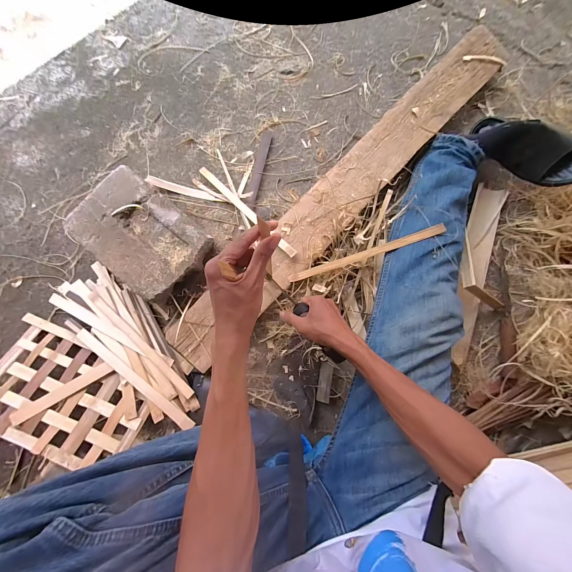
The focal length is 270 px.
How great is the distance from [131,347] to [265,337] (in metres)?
0.309

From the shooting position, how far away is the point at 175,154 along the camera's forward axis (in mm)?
715

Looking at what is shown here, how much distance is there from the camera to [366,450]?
1.302 ft

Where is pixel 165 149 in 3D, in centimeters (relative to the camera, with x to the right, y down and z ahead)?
(-32.6, -36.8, 71.7)

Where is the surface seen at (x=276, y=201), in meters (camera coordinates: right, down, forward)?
(-0.026, -0.221, 0.691)

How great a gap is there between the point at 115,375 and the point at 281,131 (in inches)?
29.15

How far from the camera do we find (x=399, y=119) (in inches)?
25.42

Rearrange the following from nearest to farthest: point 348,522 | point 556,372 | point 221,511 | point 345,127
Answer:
1. point 221,511
2. point 348,522
3. point 556,372
4. point 345,127

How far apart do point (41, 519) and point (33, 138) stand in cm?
90.4

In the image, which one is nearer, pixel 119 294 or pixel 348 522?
pixel 348 522

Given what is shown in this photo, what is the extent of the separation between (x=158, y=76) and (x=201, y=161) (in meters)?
0.292

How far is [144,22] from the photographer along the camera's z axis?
764 mm

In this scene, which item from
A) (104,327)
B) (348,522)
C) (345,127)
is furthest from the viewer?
(345,127)

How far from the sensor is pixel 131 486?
12.29 inches

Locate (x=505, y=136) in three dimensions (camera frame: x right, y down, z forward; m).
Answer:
(0.484, -0.329, 0.583)

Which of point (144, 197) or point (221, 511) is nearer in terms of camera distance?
point (221, 511)

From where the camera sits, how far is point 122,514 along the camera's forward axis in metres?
0.275

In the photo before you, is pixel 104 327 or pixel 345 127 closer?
pixel 104 327

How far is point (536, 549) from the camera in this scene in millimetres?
196

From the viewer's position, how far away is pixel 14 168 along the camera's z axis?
70.3cm

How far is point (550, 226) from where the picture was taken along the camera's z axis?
0.596 meters

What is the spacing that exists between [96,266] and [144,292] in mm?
216

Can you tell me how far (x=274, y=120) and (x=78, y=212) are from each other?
53.0 centimetres
